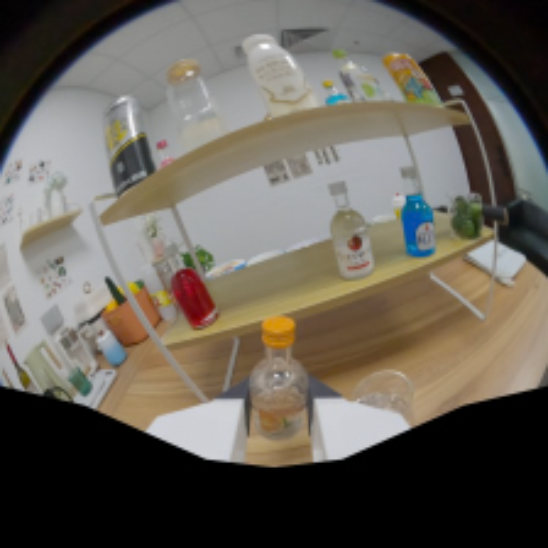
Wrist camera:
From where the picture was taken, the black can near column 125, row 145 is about 15.2 cm away.
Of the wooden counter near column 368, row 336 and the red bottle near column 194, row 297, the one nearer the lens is the red bottle.
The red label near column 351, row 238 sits 19.2 cm from the camera.
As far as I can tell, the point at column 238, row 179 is 184.0 cm from the camera.
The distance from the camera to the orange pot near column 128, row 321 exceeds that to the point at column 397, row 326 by 24.8 cm.
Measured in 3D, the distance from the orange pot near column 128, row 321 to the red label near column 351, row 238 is 69.9 cm.
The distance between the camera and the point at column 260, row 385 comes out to 10.6 cm.
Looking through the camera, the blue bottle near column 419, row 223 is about 18.0 cm away.
